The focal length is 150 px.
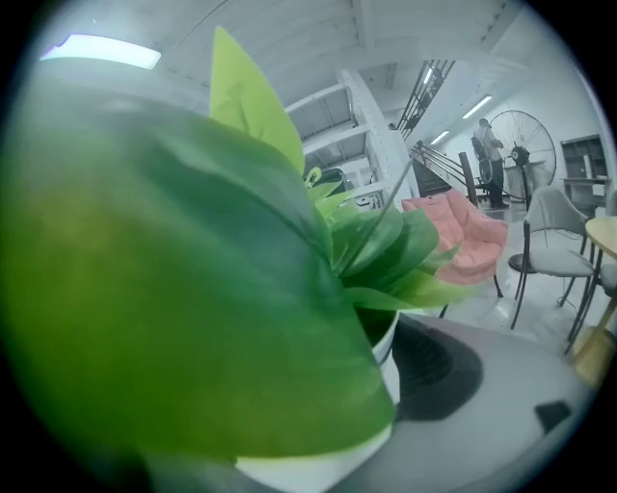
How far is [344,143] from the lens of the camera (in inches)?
38.94

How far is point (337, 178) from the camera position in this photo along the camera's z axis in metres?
1.056

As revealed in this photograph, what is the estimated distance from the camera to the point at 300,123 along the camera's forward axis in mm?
1161

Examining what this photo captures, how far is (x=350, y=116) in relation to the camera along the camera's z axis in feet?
3.891

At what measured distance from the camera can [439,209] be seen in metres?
1.030

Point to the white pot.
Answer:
[391, 362]

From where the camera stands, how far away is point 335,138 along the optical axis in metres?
0.881
